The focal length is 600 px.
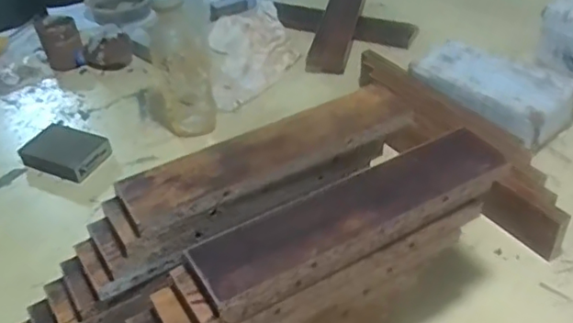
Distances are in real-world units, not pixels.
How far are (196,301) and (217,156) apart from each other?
0.145 meters

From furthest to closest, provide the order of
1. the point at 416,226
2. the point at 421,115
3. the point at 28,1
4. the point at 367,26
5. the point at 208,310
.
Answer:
the point at 28,1
the point at 367,26
the point at 421,115
the point at 416,226
the point at 208,310

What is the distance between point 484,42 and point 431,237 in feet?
1.893

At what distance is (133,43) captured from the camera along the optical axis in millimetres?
998

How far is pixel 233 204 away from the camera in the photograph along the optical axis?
1.702ft

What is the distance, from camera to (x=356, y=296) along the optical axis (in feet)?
1.623

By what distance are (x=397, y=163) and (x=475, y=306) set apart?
0.185m

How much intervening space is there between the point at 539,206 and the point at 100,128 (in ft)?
1.905

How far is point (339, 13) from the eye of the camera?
1.029 m

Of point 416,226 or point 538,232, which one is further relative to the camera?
point 538,232

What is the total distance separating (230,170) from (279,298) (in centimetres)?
13.2

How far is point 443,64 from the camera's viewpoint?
834mm

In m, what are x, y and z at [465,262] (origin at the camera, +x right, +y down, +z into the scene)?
(0.187, 0.106, 0.629)

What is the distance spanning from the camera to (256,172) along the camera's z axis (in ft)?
1.725

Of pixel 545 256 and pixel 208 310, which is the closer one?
pixel 208 310

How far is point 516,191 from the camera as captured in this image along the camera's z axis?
654mm

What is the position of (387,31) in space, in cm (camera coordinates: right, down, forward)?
(17.0, -21.8, 101.0)

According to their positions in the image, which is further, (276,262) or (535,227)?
(535,227)

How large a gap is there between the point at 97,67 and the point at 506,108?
0.616 m

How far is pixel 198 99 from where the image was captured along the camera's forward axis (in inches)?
31.56

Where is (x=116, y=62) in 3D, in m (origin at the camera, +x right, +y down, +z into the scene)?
(-0.271, -0.157, 0.957)

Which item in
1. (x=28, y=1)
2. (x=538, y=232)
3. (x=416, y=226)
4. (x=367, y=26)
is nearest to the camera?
(x=416, y=226)

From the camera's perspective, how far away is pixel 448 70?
82.3 cm
